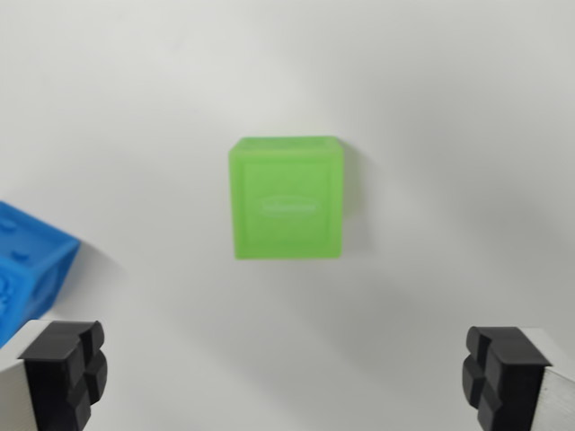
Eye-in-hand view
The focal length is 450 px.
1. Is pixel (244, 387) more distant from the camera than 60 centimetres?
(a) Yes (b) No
b
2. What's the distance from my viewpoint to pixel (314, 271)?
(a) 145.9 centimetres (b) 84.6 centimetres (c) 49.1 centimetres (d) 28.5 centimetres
d
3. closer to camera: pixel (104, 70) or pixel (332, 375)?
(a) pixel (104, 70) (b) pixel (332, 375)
a
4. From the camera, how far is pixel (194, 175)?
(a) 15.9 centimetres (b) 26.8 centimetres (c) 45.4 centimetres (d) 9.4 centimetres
b
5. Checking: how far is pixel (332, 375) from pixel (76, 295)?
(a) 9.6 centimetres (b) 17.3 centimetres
b
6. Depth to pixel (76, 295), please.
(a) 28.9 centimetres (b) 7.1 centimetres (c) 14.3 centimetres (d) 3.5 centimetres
a
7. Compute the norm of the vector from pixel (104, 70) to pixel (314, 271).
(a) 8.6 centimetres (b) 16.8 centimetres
b
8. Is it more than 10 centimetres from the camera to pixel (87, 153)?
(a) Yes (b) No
a
